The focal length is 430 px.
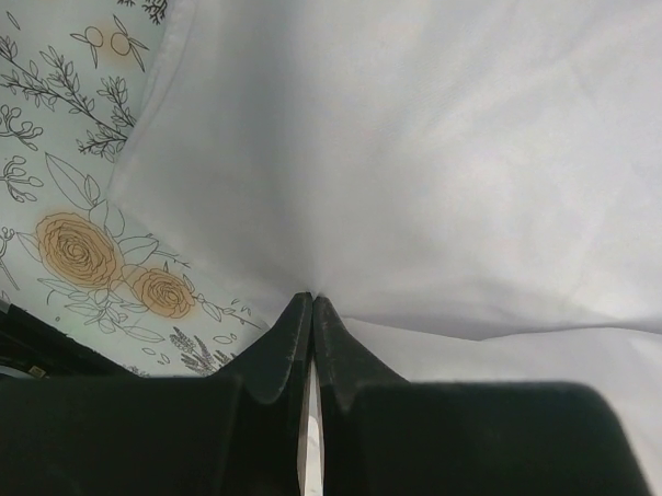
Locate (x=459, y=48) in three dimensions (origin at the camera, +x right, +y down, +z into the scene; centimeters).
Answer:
(3.9, -6.0, 13.2)

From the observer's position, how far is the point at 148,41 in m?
0.136

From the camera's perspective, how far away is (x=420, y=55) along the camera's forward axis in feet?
0.438

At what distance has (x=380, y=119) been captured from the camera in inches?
5.76

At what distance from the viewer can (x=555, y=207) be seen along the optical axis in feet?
0.516

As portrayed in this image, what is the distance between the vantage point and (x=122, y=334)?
0.205 meters

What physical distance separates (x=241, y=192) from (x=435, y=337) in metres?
0.106

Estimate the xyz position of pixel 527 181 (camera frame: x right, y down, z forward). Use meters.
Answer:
(0.069, -0.024, 0.154)

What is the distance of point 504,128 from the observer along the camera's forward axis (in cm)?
14.6

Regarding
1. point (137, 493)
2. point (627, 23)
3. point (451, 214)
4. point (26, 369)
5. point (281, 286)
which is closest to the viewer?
point (137, 493)

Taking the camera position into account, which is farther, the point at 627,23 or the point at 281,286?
the point at 281,286

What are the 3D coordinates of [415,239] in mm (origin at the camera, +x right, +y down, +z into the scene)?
(33, -3, 168)

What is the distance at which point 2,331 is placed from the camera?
216 millimetres

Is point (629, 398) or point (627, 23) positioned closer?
point (627, 23)

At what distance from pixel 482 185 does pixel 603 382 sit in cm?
11.2

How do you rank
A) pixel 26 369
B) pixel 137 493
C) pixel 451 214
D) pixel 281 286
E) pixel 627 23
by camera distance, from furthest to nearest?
pixel 26 369 → pixel 281 286 → pixel 451 214 → pixel 627 23 → pixel 137 493

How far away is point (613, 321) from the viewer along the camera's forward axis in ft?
0.574

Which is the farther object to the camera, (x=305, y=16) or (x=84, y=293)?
(x=84, y=293)

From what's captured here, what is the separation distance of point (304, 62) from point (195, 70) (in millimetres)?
37

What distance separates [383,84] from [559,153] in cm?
6.5

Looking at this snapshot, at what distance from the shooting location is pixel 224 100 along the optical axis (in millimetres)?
147

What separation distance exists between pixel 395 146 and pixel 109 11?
0.335 ft

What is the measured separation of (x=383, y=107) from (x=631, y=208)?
9.4 centimetres
